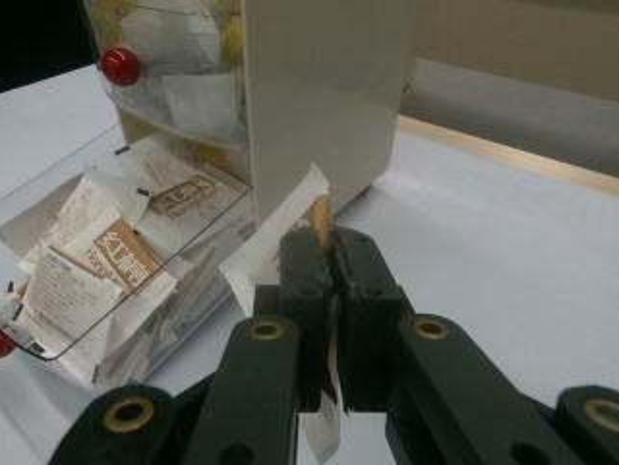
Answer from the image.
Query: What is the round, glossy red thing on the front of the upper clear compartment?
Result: It is a knob for pulling the clear drawer open.
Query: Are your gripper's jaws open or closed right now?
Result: Nearly closed, pinching something
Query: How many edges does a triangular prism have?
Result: Nine edges
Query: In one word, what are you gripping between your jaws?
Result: Packet
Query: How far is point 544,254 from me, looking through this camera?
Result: Around 30.4 centimeters
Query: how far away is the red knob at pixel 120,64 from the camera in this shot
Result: Around 18.6 centimeters
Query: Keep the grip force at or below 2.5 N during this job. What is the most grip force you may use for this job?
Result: You may use at most 2.5 N of grip force.
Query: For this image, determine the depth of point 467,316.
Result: Around 26.0 centimeters
